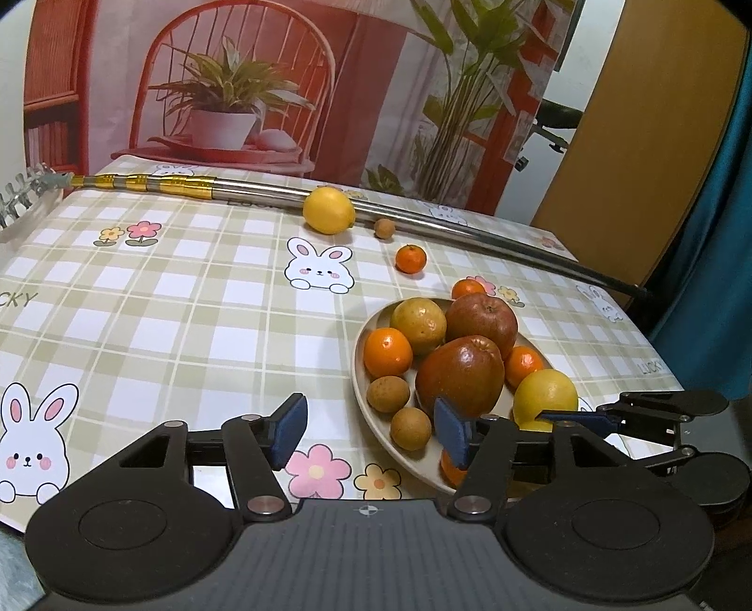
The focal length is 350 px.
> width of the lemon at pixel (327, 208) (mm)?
59
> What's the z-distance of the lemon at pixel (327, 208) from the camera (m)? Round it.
0.38
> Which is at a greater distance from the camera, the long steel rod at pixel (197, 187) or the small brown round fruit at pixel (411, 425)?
long steel rod
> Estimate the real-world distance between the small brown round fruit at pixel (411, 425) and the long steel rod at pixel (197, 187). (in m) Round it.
0.38
